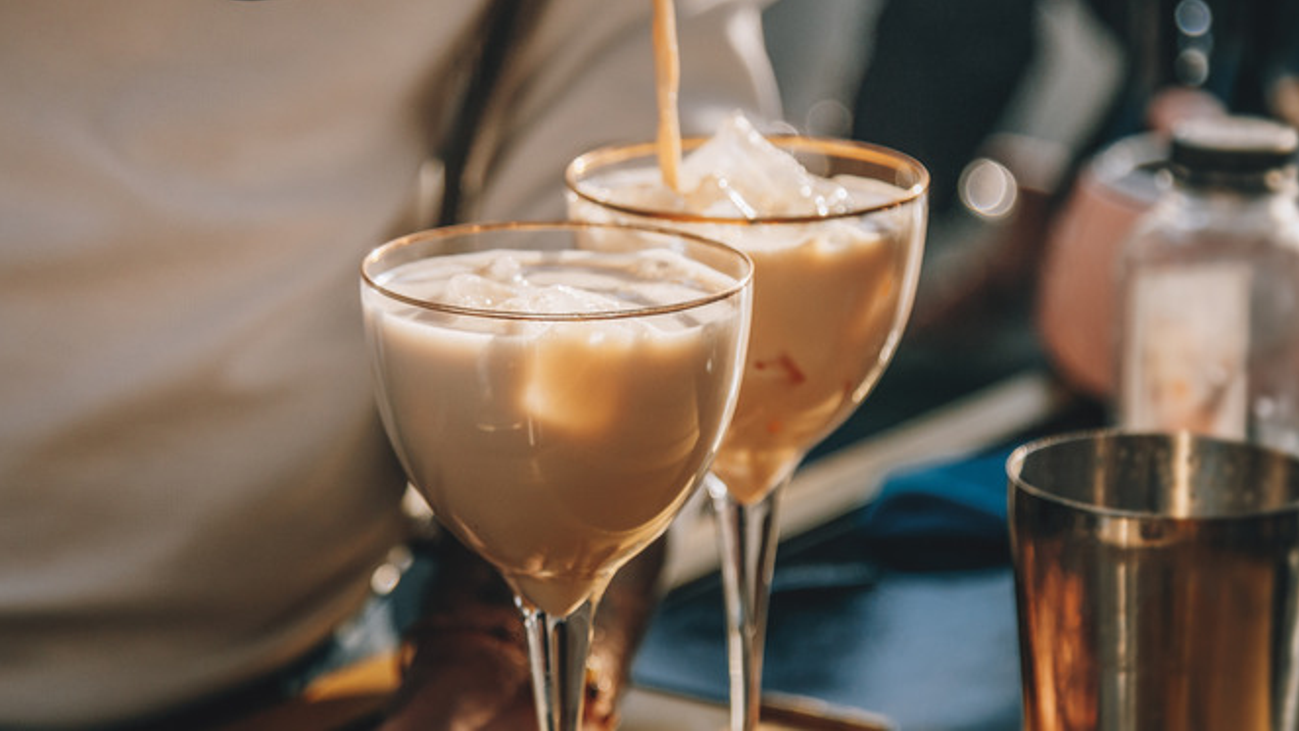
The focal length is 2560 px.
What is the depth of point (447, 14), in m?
0.791
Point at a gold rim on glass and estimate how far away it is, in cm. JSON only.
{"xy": [561, 226], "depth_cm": 63.1}
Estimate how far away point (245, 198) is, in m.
0.769
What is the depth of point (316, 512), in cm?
79.2
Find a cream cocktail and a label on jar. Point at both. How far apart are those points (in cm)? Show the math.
Cream cocktail: at (796, 273), depth ≈ 64.3 cm
Label on jar: at (1188, 349), depth ≈ 84.6 cm
Gap across the image ≈ 14.2 cm
Depth gap = 84.6 - 64.3 = 20.3 cm
Total distance = sqrt(gap across the image^2 + depth gap^2) = sqrt(14.2^2 + 20.3^2) = 24.8 cm
